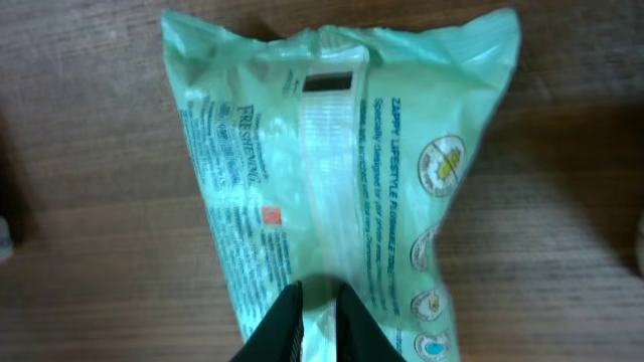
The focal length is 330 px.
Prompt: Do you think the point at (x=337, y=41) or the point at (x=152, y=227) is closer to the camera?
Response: The point at (x=337, y=41).

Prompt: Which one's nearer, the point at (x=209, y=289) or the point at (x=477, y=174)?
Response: The point at (x=477, y=174).

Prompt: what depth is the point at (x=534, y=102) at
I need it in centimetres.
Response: 9 centimeters.

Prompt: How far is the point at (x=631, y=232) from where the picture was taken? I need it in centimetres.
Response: 10 centimeters.

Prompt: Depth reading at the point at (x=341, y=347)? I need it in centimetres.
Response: 8 centimeters.

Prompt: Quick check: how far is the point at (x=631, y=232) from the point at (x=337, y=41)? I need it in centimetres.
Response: 11 centimeters.

